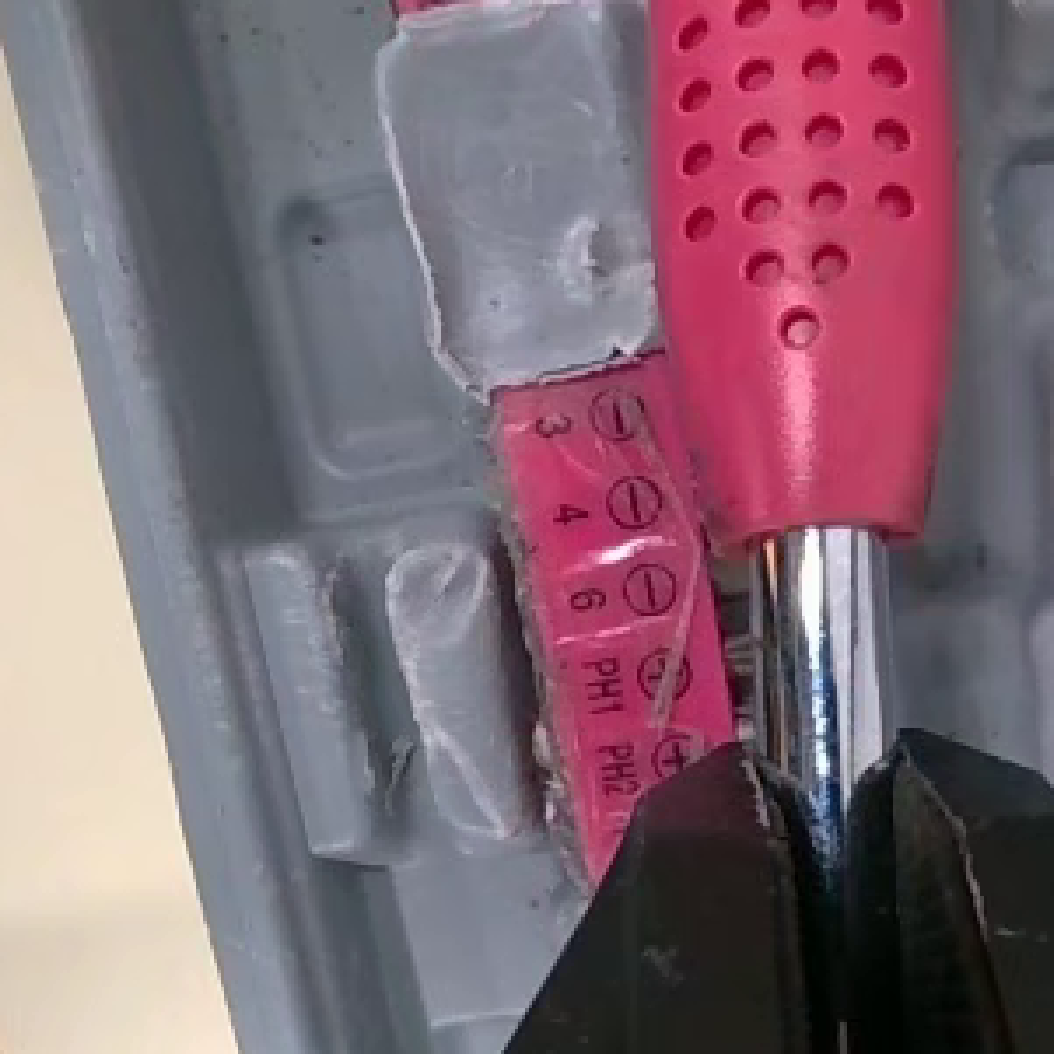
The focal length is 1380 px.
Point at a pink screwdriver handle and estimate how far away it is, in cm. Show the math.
Location: (807, 138)
Edge pixels: (657, 190), (951, 182)
Size in the image = sqrt((951 - 657)**2 + (190 - 182)**2) = 294 px
Actual size ~ 2.2 cm
Depth = focal length * actual size / size in the image = 1380 * 2.2 / 294 = 10.3 cm
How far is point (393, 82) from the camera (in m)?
0.114
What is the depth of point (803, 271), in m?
0.095
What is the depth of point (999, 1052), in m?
0.064
